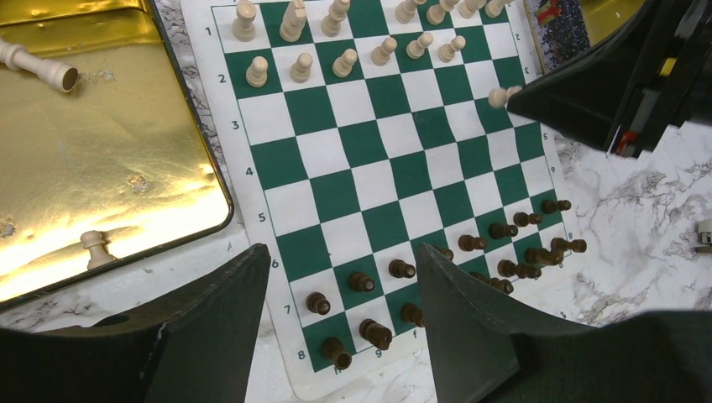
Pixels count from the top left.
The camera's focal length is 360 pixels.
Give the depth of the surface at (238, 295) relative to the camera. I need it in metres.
0.109 metres
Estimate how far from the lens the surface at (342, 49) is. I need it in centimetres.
31.5 centimetres
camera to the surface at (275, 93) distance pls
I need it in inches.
11.5 inches
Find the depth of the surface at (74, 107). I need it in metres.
0.240 metres
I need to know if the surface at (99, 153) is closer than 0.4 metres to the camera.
yep
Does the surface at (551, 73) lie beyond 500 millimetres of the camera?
nope
